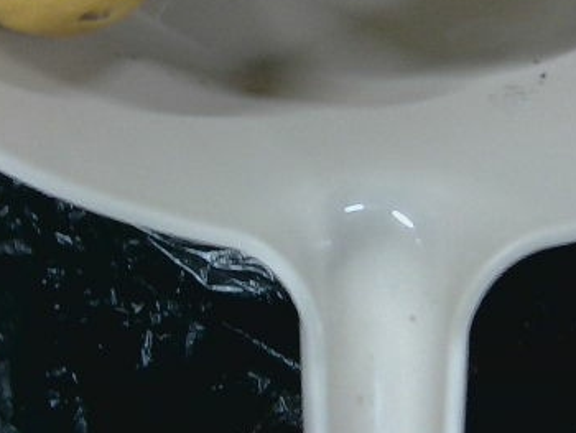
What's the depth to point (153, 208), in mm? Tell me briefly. The depth of point (153, 208) is 142 mm.
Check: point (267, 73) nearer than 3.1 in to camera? No.
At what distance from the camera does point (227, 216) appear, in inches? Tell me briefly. The z-distance from the camera to point (227, 216) is 5.7 in.
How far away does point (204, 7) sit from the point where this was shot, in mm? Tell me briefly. In camera coordinates, point (204, 7) has a depth of 188 mm.
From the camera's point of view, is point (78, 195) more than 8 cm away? Yes.
